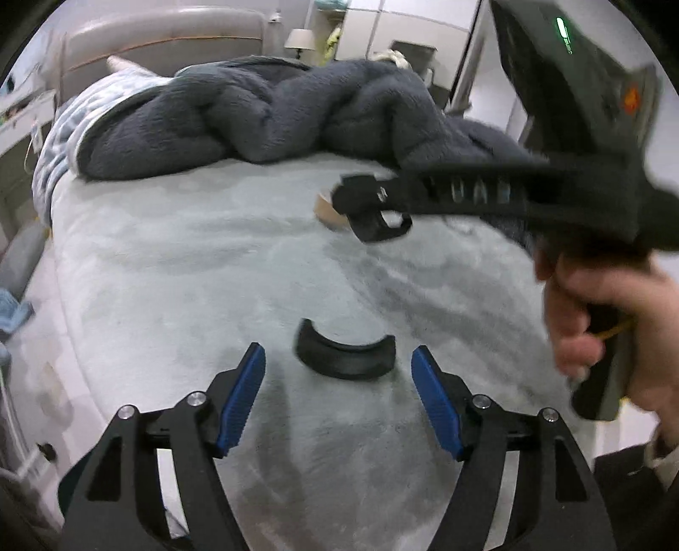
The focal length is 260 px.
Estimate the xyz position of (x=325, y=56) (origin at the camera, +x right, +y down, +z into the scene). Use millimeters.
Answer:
(-117, -2153, 1810)

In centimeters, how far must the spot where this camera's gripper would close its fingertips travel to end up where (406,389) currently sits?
4.7

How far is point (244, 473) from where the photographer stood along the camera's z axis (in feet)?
0.30

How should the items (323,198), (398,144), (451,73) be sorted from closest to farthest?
(323,198), (398,144), (451,73)

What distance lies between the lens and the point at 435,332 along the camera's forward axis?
0.17 m

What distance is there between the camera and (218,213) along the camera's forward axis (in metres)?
0.21

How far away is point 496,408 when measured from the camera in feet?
0.22

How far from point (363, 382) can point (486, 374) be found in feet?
0.29

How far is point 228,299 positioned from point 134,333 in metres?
0.07

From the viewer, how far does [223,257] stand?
0.587 feet

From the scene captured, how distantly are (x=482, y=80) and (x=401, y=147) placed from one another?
90.84 inches

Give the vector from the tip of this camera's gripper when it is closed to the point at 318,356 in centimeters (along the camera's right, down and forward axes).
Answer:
(-1.0, 0.6, 0.5)

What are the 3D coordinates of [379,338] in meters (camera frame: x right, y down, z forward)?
(0.025, 0.036, 0.155)

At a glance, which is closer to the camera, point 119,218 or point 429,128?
point 119,218

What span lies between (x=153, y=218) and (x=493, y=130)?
47.9 cm

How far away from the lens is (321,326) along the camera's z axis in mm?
154

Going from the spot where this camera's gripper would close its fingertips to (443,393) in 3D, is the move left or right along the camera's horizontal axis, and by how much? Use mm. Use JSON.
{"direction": "right", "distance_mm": 37}

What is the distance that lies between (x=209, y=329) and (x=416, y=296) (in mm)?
142

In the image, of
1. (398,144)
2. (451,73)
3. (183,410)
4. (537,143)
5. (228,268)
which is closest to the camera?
(183,410)

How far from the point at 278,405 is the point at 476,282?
0.628 feet

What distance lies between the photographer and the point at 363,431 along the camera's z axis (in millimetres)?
114

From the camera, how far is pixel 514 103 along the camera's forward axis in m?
1.49

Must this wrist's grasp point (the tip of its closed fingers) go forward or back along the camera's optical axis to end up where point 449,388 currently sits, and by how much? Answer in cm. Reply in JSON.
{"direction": "back", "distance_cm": 4.9}

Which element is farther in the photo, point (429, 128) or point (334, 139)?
point (334, 139)

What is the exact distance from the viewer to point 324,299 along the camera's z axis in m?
0.17

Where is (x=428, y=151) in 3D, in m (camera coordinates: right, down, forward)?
(0.124, -0.175, 0.309)
